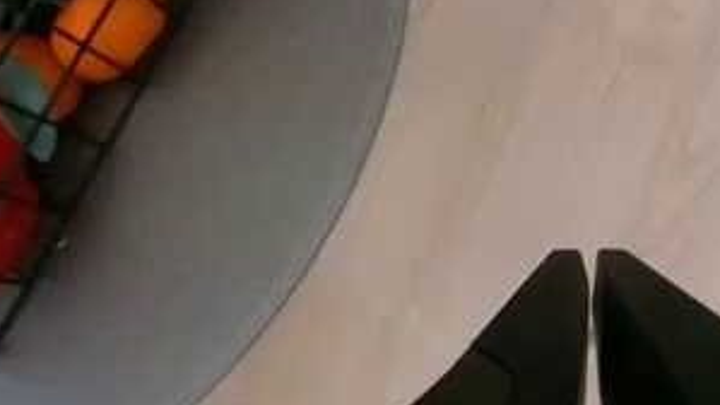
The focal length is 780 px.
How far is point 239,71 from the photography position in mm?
311

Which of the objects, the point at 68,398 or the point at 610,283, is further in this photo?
the point at 68,398

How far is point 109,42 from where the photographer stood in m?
0.307

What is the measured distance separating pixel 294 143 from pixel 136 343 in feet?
0.291

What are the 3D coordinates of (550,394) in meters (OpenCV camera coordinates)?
(0.016, 0.016, 0.065)

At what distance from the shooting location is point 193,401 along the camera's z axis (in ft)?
0.901

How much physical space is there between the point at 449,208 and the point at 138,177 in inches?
5.16

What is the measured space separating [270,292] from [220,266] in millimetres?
24

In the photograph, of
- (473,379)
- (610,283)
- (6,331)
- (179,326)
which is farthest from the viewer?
(6,331)

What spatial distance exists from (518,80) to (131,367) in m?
0.166

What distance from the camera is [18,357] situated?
0.318 m

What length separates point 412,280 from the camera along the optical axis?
0.249 metres

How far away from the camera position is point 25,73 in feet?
1.000

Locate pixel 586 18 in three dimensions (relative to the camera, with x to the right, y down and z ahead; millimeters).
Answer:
(74, -61, 246)

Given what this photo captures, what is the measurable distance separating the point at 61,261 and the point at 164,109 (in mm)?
69

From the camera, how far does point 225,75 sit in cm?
31.3

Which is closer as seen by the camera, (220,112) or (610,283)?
(610,283)

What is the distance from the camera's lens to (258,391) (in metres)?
0.264

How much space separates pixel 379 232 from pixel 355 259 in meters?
0.012

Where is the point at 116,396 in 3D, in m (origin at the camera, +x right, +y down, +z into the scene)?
(-0.081, 0.066, 0.290)

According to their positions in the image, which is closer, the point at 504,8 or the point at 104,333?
the point at 504,8

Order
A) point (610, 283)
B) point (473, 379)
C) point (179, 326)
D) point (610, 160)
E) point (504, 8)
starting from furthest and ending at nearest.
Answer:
point (179, 326) > point (504, 8) > point (610, 160) > point (610, 283) > point (473, 379)

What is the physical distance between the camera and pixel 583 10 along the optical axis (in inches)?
9.71
